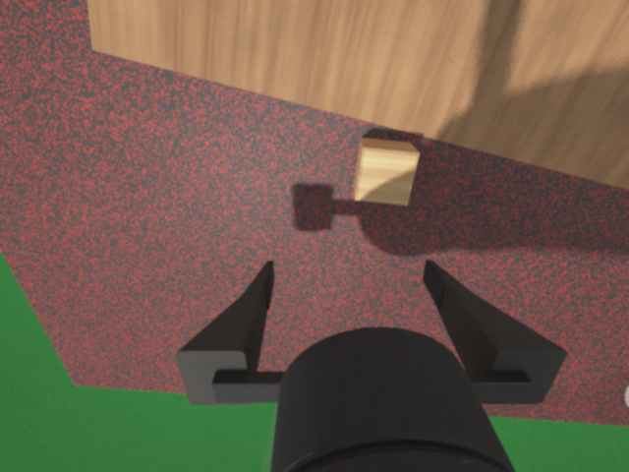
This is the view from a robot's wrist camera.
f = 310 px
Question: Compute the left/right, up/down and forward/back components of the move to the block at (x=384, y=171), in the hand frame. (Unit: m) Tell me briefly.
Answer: It needs 0.018 m right, 0.053 m up and 0.016 m forward.

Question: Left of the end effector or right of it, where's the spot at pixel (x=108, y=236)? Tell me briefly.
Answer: Pretty sure it's left.

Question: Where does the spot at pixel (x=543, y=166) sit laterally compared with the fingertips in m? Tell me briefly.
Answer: Maybe 0.119 m right.

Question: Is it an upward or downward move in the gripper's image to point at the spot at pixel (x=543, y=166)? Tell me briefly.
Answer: Up.

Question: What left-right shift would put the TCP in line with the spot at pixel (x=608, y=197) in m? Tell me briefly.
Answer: 0.163 m right, more or less.

